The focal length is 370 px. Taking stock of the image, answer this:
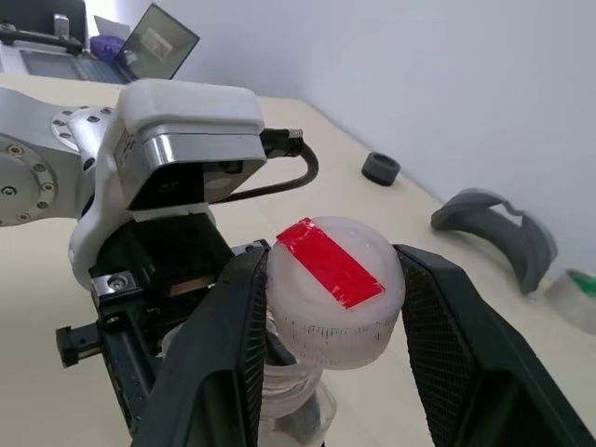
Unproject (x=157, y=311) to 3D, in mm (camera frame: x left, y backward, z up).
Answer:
(49, -133, -32)

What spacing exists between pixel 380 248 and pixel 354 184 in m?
0.531

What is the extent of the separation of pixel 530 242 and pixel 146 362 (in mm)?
513

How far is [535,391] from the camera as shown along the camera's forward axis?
0.185ft

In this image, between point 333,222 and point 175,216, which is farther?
point 175,216

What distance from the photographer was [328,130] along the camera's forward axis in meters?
0.780

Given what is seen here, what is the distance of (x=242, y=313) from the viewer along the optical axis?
68mm

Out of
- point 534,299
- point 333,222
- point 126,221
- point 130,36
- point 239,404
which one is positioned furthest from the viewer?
point 130,36

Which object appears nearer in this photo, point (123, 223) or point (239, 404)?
point (239, 404)

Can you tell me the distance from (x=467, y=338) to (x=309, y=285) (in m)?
0.036

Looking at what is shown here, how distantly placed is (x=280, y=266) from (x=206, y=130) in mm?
45

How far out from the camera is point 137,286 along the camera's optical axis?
0.131 m

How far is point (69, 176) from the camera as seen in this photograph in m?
0.173

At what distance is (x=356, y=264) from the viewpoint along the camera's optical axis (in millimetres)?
89

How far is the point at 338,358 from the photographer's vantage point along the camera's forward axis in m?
0.089

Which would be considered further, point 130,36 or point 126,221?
point 130,36

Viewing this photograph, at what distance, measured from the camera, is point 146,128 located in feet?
0.315

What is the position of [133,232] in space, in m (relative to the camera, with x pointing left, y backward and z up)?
(0.060, -0.138, -0.003)

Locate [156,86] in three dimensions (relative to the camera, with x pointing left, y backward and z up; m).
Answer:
(0.037, -0.098, 0.037)

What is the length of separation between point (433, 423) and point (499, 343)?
2.4 cm

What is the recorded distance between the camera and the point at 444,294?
2.79 inches

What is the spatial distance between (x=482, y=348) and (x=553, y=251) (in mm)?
540

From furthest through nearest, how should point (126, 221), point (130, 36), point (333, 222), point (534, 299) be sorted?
point (130, 36) > point (534, 299) > point (126, 221) > point (333, 222)
